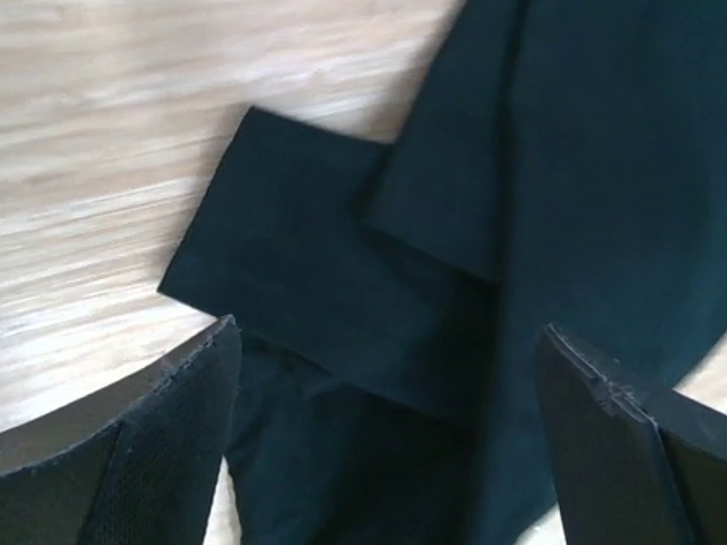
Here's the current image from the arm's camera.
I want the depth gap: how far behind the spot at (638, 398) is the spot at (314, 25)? Roughly 0.137 metres.
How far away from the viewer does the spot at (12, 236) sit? Roughly 0.218 metres.
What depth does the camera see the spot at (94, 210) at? Roughly 0.225 metres.
